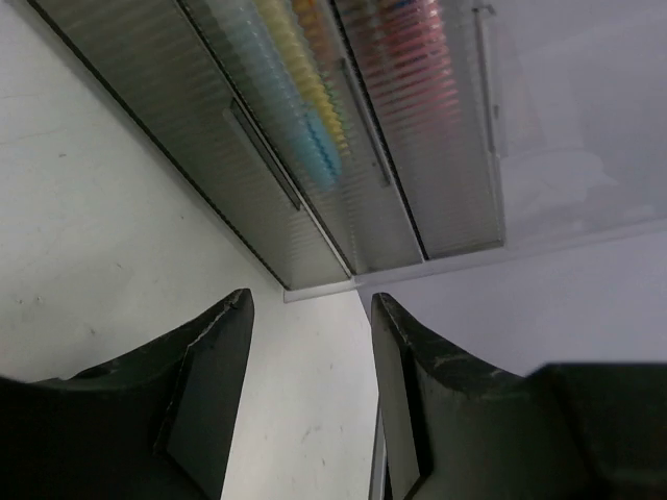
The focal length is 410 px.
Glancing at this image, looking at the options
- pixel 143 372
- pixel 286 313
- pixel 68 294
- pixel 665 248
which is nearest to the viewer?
pixel 143 372

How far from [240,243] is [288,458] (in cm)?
14.4

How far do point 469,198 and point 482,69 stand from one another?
0.261ft

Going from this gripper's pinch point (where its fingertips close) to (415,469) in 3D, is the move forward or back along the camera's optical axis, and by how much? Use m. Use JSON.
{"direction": "back", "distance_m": 0.077}

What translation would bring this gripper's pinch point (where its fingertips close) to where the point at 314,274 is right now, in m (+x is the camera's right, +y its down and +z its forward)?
(-0.003, -0.002, 0.147)

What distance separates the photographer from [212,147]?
212 millimetres

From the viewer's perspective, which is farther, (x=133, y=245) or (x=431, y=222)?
(x=431, y=222)

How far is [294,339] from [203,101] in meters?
0.185

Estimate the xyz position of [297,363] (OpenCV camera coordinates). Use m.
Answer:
(-0.021, 0.082, 0.309)

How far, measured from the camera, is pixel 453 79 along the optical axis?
17.8 centimetres

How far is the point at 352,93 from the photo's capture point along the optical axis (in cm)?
19.0

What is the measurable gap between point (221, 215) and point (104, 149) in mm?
85

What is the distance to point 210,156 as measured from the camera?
0.708 feet

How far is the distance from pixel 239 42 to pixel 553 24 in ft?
1.175

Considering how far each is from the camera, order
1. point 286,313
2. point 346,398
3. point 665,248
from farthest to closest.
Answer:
1. point 665,248
2. point 346,398
3. point 286,313

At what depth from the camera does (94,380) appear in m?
0.068

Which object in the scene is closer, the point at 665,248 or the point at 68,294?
the point at 68,294

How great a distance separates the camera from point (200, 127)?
0.203 metres

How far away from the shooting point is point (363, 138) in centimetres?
20.9

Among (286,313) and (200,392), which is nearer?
(200,392)

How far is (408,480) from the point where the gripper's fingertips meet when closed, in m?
0.078

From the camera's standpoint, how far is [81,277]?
0.152 meters

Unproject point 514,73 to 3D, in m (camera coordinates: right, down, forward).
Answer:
(0.198, -0.189, 0.425)

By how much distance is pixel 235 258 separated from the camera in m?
0.257

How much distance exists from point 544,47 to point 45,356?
47.8 centimetres

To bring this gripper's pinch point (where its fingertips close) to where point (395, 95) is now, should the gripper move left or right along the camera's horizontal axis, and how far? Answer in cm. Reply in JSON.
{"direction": "right", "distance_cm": 3.8}

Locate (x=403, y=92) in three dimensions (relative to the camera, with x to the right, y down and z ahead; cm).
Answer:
(3.6, -7.4, 18.7)
